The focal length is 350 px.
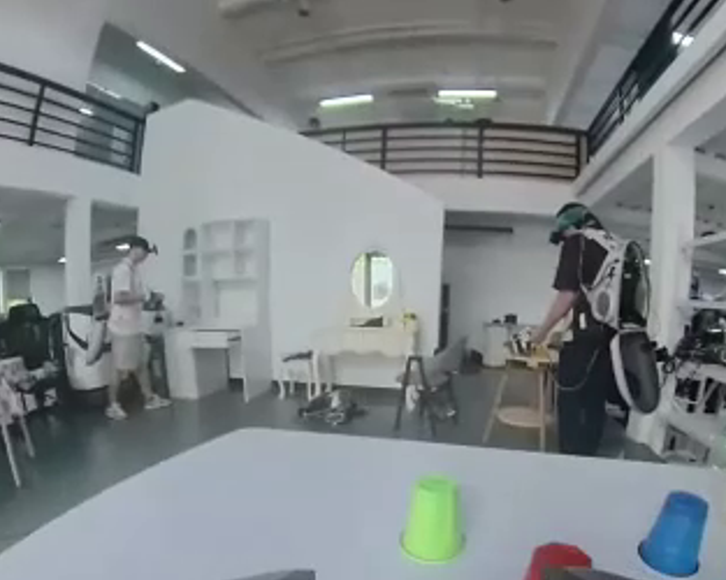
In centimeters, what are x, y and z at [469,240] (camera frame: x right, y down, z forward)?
(186.2, -94.3, 626.3)

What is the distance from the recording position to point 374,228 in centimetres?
410.3

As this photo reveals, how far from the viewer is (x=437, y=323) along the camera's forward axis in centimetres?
381.9

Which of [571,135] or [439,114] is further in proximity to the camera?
[439,114]

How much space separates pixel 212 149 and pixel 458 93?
21.247ft

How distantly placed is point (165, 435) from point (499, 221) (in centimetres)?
587.0

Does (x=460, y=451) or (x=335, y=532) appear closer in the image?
(x=335, y=532)

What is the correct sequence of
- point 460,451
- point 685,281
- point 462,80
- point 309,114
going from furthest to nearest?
point 309,114
point 462,80
point 685,281
point 460,451

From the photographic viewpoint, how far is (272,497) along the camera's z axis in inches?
17.28

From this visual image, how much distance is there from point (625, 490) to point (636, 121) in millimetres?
3719

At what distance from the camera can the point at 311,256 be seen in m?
4.229

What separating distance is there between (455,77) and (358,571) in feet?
31.941

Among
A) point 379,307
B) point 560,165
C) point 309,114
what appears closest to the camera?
point 379,307

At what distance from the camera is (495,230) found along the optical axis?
6163mm

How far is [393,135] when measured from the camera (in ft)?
20.090

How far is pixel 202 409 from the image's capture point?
11.468ft

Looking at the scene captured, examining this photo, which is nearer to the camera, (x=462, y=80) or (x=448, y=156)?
(x=448, y=156)

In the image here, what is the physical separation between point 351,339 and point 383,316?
0.445 meters

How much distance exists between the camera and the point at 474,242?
245.74 inches

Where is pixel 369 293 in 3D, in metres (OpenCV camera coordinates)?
(0.075, 0.035, 4.045)

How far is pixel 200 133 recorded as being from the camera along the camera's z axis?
4.619 m

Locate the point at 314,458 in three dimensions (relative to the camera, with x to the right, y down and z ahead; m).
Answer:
(-0.093, 0.285, 0.567)

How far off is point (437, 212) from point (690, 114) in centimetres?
256.5
